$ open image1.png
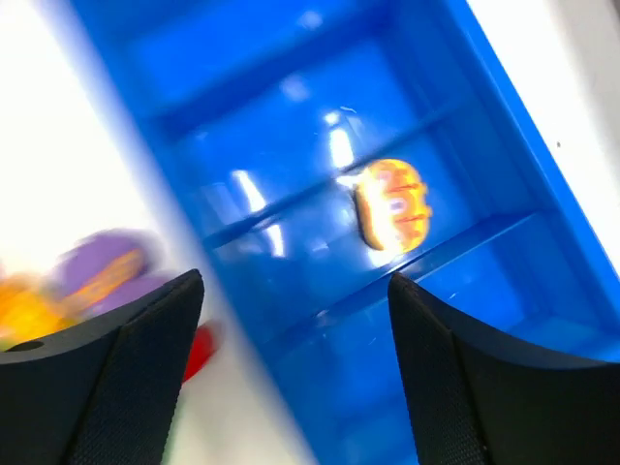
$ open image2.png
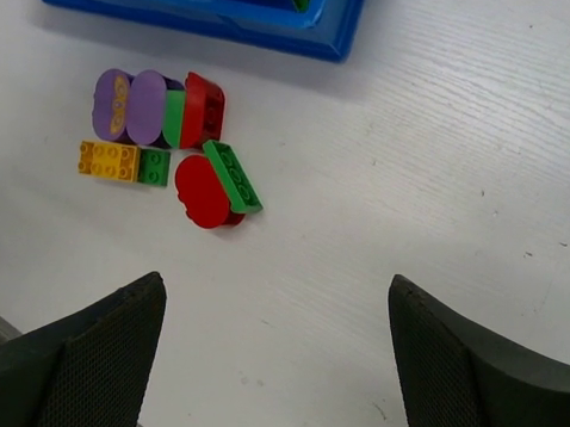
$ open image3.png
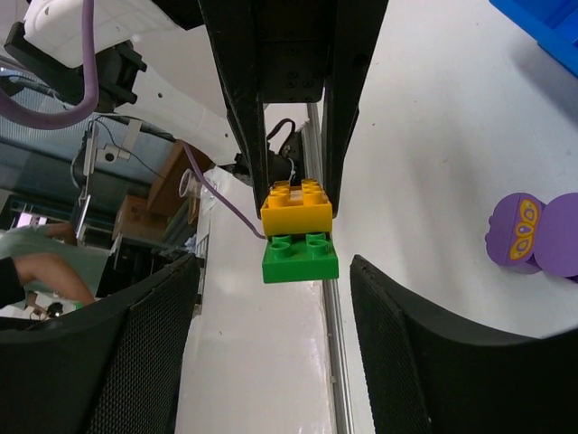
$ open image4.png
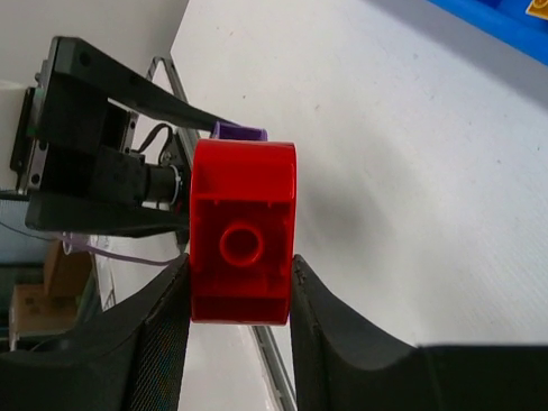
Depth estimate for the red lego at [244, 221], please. 134 millimeters
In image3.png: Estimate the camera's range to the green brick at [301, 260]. 146 millimeters
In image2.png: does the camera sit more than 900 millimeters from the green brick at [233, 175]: no
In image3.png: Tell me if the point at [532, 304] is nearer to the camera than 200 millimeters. no
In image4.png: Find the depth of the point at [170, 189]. 690 millimeters
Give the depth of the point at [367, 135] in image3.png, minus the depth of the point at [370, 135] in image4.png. 149 millimeters
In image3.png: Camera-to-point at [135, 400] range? 89 millimeters
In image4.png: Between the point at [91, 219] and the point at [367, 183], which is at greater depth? the point at [367, 183]
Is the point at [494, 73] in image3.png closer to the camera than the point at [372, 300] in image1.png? no
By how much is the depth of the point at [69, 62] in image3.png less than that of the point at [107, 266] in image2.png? 90 millimeters
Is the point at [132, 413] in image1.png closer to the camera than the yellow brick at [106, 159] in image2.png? yes
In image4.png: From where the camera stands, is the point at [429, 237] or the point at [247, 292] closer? the point at [247, 292]
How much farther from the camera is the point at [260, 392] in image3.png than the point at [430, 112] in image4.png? 252 millimeters
